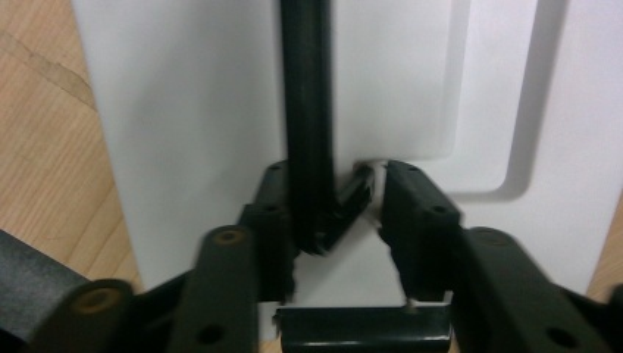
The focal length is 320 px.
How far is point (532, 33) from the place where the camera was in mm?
97

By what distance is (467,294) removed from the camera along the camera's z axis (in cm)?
6.5

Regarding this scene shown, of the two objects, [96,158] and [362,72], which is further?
[96,158]

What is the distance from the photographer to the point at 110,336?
0.165ft

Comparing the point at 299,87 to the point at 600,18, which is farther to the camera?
the point at 600,18

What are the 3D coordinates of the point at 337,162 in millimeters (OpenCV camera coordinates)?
(9, -5, 111)

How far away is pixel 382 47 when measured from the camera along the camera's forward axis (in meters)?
0.100

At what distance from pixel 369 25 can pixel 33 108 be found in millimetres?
139

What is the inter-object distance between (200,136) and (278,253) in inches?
2.23

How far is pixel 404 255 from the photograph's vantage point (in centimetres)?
8.0

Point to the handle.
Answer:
(309,103)

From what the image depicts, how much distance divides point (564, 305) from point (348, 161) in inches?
2.75

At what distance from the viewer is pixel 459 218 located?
7.1cm

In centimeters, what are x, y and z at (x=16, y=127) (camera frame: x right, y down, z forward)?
(-12.4, -2.1, 13.4)

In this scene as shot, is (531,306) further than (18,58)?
No

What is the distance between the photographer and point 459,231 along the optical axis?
71mm

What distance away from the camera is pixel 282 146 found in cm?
10.9
